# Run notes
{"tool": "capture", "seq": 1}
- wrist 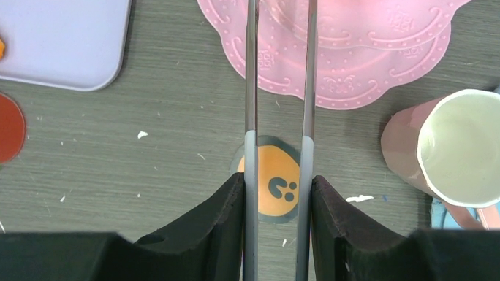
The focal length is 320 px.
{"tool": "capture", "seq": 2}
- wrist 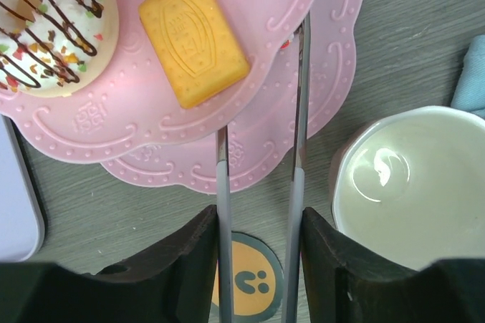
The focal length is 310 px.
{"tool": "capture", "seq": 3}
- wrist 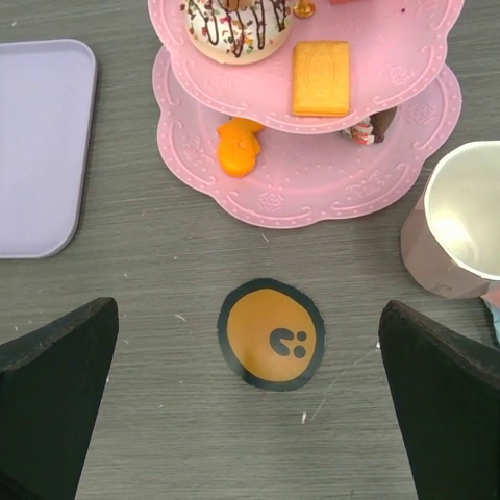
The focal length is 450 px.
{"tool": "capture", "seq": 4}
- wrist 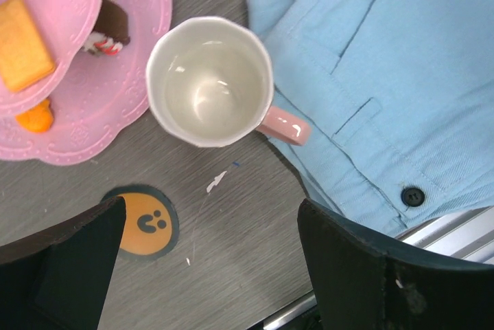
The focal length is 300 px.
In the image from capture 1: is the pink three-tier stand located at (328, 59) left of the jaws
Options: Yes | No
No
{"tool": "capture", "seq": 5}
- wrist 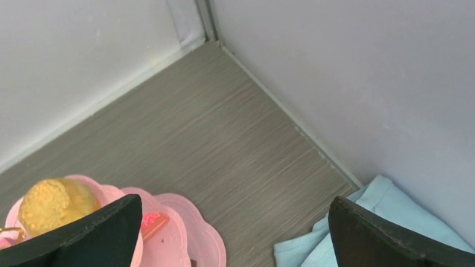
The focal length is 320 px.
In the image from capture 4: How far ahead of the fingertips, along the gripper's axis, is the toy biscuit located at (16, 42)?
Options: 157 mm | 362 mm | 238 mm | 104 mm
104 mm
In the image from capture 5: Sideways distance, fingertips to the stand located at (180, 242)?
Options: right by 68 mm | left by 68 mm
left by 68 mm
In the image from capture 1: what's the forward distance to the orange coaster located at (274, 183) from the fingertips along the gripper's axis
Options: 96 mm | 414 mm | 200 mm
96 mm
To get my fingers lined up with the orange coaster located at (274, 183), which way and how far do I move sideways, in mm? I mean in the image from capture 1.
Left by 7 mm.
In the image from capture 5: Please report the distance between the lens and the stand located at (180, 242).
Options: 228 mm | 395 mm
395 mm
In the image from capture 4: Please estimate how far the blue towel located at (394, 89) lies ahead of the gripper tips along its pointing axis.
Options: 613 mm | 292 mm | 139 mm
139 mm
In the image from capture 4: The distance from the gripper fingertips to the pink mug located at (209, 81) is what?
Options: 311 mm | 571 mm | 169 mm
169 mm
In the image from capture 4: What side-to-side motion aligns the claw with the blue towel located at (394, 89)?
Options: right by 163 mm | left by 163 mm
right by 163 mm
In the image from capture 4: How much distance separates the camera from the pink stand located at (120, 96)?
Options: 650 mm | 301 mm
301 mm
